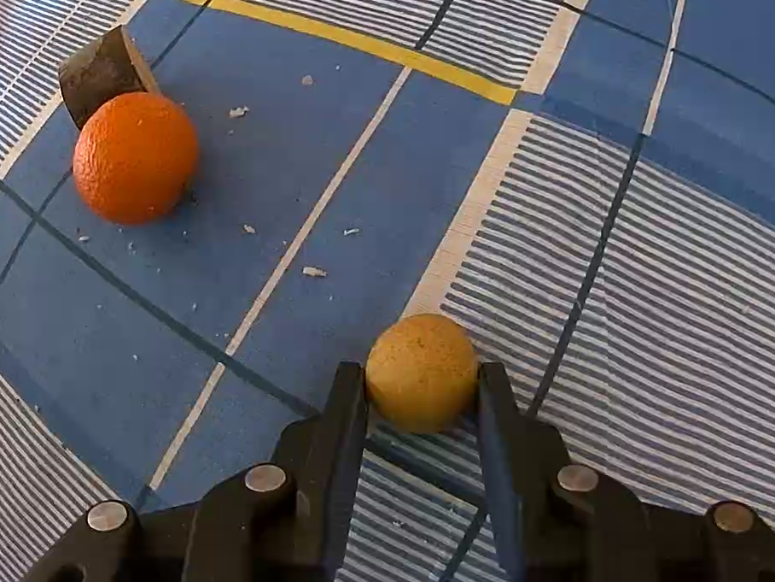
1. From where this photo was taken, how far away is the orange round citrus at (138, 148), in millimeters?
about 125 millimeters
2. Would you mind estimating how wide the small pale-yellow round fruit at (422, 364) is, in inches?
about 1.0 inches
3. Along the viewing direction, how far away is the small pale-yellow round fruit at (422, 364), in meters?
about 0.110 meters
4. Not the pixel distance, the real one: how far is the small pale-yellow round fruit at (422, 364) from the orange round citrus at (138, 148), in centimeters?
about 9.2 centimeters
